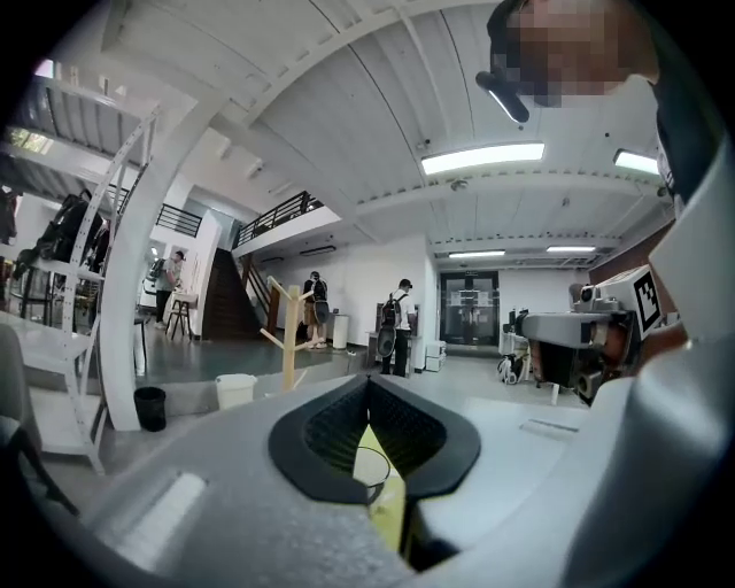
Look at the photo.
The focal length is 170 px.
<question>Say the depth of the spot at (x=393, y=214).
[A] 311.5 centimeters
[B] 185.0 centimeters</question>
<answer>A</answer>
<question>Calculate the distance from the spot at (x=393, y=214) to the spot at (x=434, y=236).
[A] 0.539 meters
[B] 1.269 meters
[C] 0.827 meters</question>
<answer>B</answer>
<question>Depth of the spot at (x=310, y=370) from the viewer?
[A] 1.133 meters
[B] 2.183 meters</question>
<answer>B</answer>
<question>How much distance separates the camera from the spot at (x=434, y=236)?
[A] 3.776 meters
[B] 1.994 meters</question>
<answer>A</answer>
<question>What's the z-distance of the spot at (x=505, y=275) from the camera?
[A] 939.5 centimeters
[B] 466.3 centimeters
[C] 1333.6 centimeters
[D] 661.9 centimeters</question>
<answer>B</answer>
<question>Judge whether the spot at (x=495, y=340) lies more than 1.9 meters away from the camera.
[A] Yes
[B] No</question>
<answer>A</answer>
